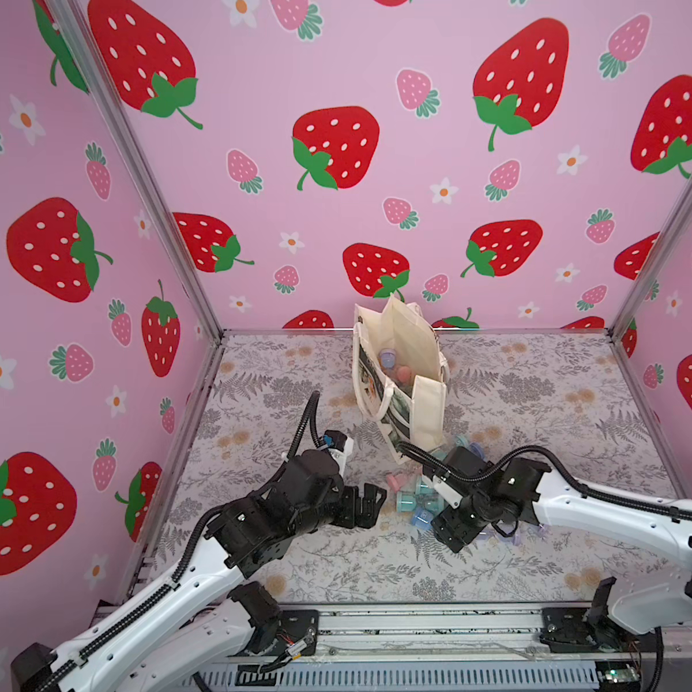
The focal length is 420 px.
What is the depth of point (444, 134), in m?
0.863
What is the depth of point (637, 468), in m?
0.967
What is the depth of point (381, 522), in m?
0.885
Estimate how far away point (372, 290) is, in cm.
116.4
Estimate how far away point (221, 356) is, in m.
1.185
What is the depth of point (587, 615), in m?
0.761
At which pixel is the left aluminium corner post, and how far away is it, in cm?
(119, 117), 79.9 cm
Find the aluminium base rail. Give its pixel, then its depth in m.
(553, 646), 0.737 m
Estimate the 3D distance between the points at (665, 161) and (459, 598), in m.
0.998
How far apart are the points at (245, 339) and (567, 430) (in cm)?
90.7
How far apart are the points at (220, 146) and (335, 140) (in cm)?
24.5
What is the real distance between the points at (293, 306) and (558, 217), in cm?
73.0
